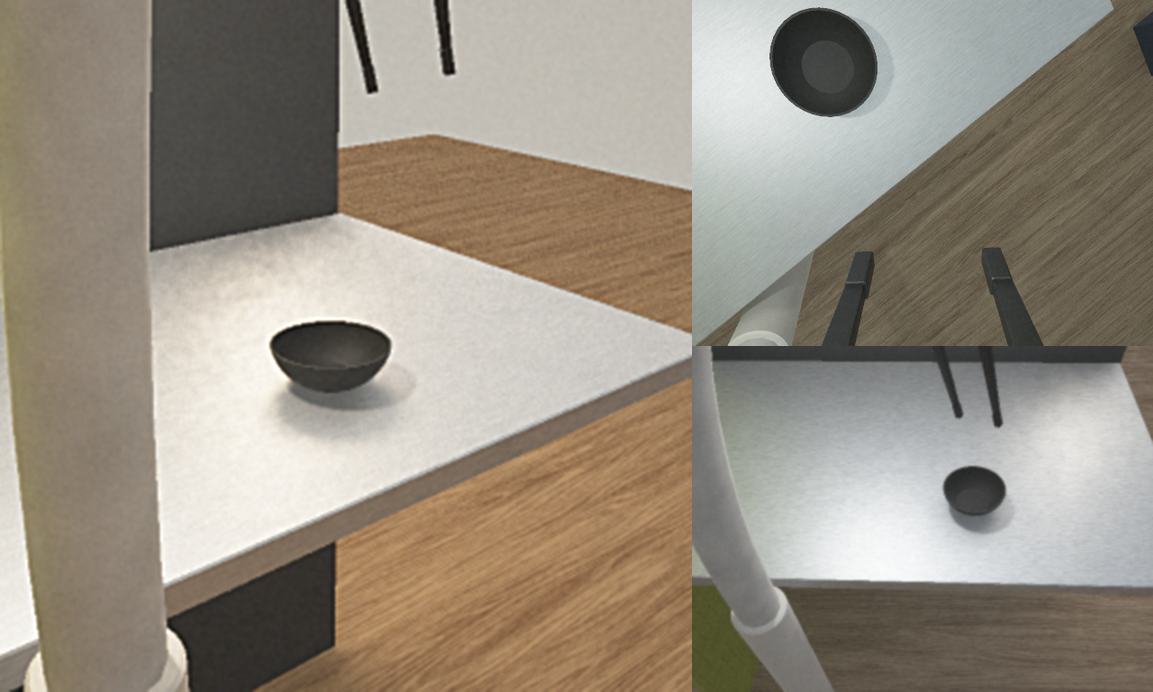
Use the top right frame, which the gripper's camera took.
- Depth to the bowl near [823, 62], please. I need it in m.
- Approx. 0.379 metres.
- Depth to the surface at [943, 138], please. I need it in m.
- Approx. 0.446 metres.
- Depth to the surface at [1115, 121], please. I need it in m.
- Approx. 1.598 metres.
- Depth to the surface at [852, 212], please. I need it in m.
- Approx. 0.443 metres.
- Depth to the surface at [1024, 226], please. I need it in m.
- Approx. 1.637 metres.
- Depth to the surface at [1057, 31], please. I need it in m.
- Approx. 0.444 metres.
